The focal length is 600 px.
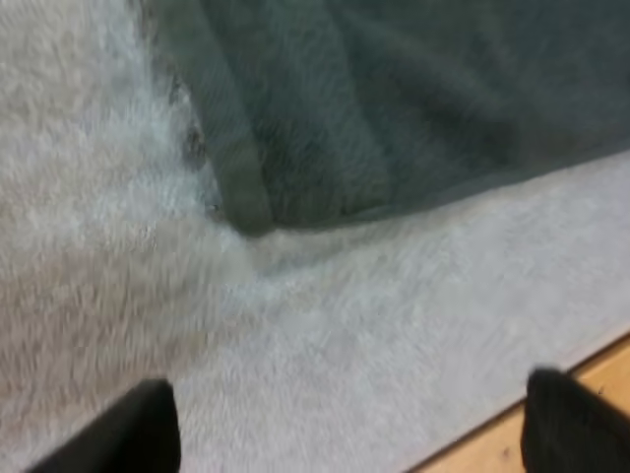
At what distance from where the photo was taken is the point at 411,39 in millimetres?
253

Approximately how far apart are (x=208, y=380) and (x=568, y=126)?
8.02 inches

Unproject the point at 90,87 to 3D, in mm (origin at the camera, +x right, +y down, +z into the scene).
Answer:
(-83, -55, 209)

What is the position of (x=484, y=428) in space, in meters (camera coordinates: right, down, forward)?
(0.075, 0.088, 0.292)

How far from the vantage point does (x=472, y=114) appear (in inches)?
10.46

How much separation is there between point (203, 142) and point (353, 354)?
0.109 m

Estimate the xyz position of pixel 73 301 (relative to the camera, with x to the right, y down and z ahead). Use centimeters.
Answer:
(-9.0, 1.9, 21.3)

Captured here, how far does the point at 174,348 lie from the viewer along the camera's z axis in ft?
0.748

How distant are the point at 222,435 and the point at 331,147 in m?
0.121

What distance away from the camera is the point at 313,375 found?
0.252 meters

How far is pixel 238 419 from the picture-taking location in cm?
24.0

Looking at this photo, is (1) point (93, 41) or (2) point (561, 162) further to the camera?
(2) point (561, 162)

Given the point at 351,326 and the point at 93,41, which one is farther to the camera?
the point at 351,326

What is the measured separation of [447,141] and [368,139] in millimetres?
42

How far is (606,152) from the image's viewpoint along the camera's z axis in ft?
0.999

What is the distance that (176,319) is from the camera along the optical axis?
22.8 cm

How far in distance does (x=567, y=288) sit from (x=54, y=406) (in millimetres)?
238

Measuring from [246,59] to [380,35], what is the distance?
0.198ft

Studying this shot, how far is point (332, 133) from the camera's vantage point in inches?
9.17

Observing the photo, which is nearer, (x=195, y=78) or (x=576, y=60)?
(x=195, y=78)

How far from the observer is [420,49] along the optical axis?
0.836ft
